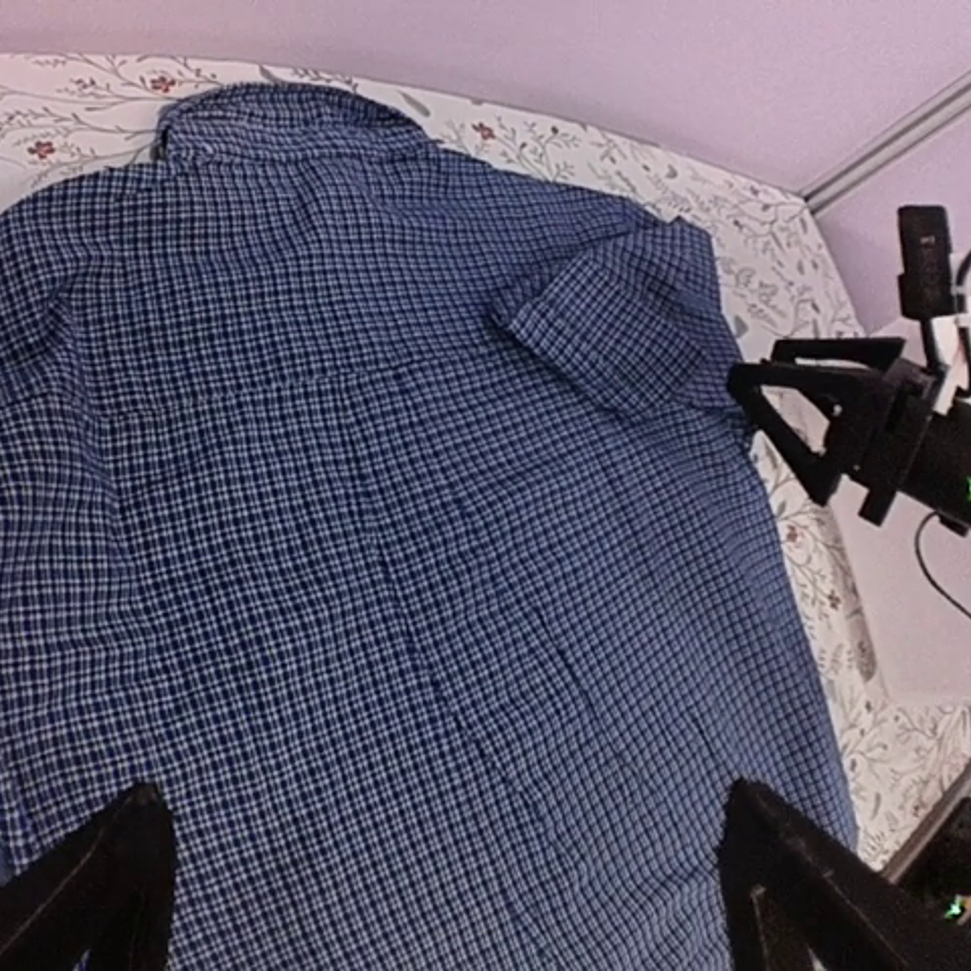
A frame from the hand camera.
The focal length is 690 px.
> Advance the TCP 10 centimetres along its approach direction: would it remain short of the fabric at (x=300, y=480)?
yes
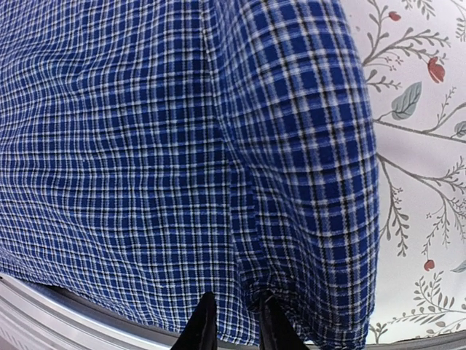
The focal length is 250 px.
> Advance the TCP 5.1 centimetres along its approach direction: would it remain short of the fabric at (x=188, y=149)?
no
